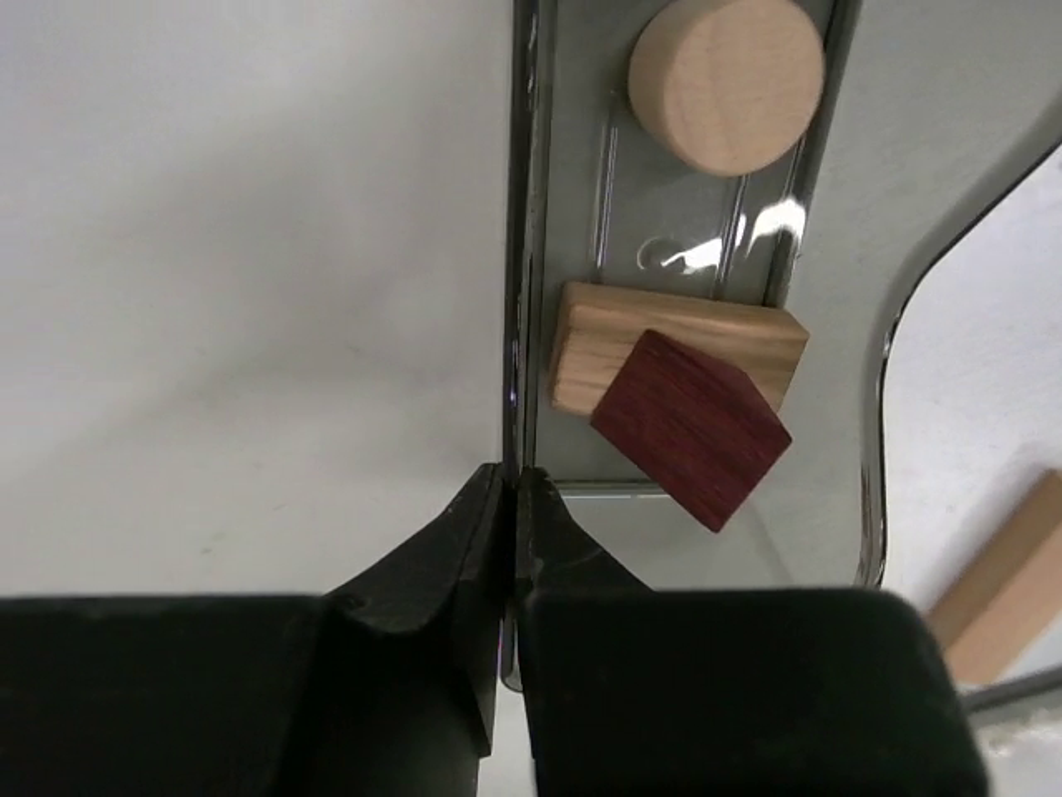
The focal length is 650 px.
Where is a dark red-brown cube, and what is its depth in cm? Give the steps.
Position in the image: (681, 410)
Edge pixels: (623, 365), (760, 478)
Size in the image = √((760 − 623)² + (478 − 365)²) = 178 px
Actual size ≈ 4.0 cm
Depth = focal length × actual size ÷ size in the image = 650 × 4.0 ÷ 178 = 14.6 cm
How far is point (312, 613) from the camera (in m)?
0.036
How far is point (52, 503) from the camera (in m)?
0.193
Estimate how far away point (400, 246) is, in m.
0.157
